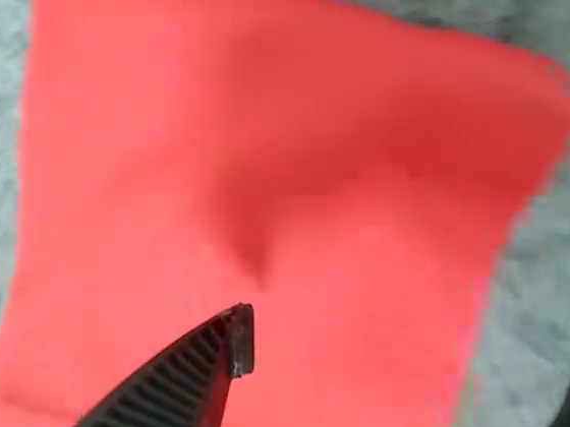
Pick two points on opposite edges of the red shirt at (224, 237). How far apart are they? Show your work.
Actual size: about 16.8 cm
Endpoints: (19, 213), (492, 270)
Apparent size = sqrt((492 - 19)^2 + (270 - 213)^2) = 476 px
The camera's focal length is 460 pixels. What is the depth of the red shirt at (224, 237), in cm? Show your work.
Depth = focal length * actual size / apparent size = 460 * 16.8 / 476 = 16.2 cm
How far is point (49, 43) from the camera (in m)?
0.149
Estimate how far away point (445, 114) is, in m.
0.140
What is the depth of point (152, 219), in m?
0.163
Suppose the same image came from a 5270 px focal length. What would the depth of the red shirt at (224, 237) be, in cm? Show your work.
Depth = focal length * actual size / apparent size = 5270 * 16.8 / 476 = 186.0 cm
